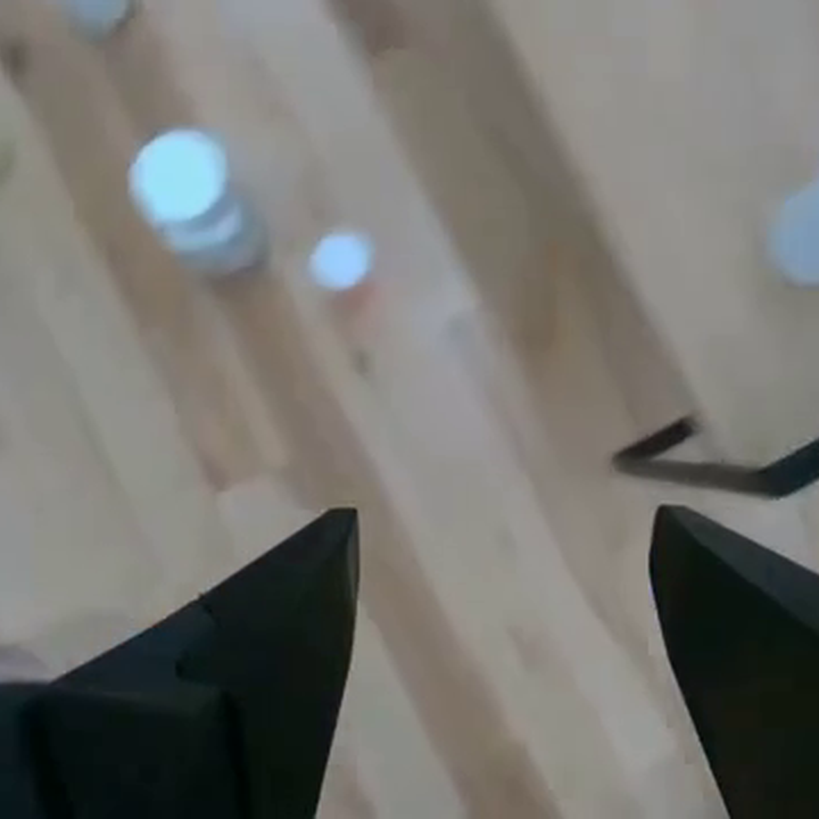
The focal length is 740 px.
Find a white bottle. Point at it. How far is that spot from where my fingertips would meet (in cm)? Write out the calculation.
Where the fingertips would meet: pixel (508, 539), depth ≈ 10.9 cm
White bottle: pixel (199, 214), depth ≈ 32.1 cm
Ahead = object depth - fingertip depth = 32.1 - 10.9 = 21.2 cm
Right of the fingertips ≈ -11.4 cm
Down from the fingertips ≈ -10.5 cm
Distance = √(ahead² + right² + down²) = √(21.2² + (-11.4)² + (-10.5)²) = 26.3 cm
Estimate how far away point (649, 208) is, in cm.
26.1
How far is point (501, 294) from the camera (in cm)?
40.7
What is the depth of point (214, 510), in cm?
39.8
